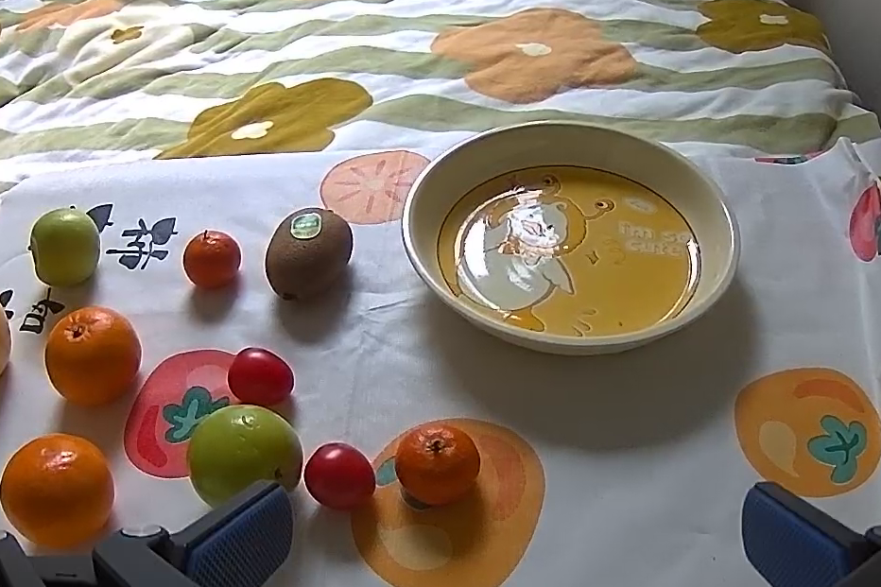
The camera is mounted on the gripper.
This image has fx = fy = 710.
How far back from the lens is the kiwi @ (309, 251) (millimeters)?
393 mm
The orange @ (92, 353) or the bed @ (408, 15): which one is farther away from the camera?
the bed
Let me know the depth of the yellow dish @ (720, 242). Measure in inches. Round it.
16 in
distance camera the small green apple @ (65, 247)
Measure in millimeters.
394 mm
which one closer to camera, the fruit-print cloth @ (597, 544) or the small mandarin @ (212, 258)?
the fruit-print cloth
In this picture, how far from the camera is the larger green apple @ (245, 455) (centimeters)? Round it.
29 cm
